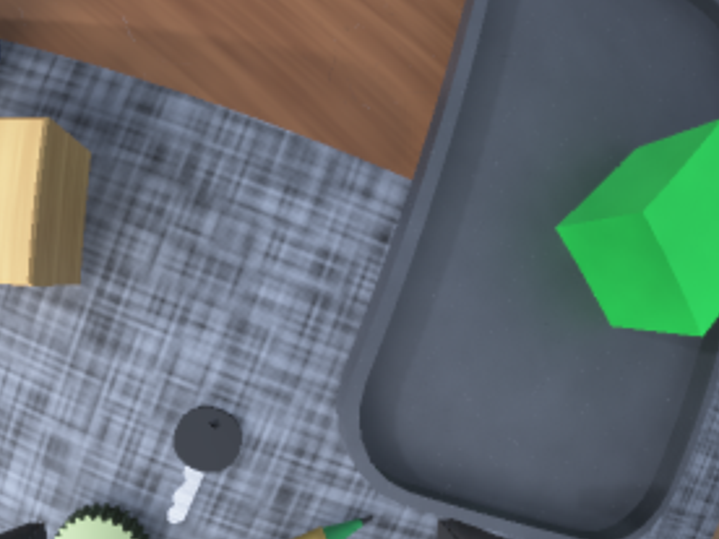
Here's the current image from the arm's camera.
The photo places the tray located at (493, 266) at a depth of 224 mm.
The key located at (201, 451) has a depth from the camera of 197 mm.
Judging by eye, the point at (181, 454) is 195 mm from the camera.
The estimated depth of the point at (290, 207) from the camera is 210 mm.
The photo places the point at (407, 16) at a depth of 224 mm.
Measured from the camera, the point at (280, 485) is 207 mm away.
